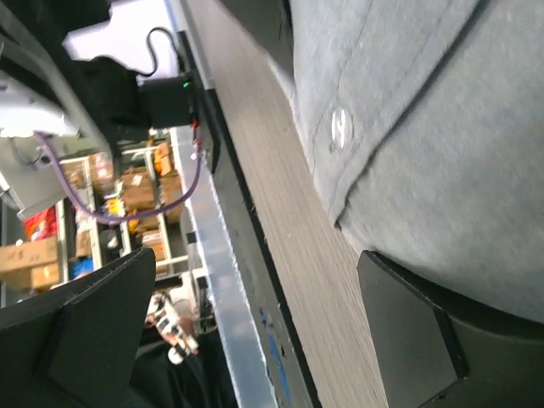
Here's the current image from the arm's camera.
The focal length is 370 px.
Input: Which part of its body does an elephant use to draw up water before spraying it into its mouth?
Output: An elephant uses its trunk to draw up water.
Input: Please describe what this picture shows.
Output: The picture shows two dark gripper fingers near a grey fabric item with a button on a wood-grain surface, with a purple cable and shelves of boxes in the blurred background.
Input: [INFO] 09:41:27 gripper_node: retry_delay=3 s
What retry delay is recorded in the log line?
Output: The recorded retry delay is 3 s.
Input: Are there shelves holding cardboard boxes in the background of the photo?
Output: Yes, shelves holding cardboard boxes are visible in the background.
Input: Which lies at a shorter distance from the camera: point [374, 216] or point [175, 398]?
Output: point [374, 216]
Input: Report the depth value at the small pale button located at [341, 128]. Roughly is fine.
Output: about 13 centimeters
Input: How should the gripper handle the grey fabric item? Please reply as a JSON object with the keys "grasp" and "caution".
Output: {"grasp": "Pinch a fold of the fabric gently between the two fingers.", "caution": "Avoid pulling on the button or dragging the fabric sharply."}
Input: In three-dimensional space, how far apart are the small pale button located at [341, 128] and point [279, 93]? Roughly is fine.
Output: about 10 centimeters
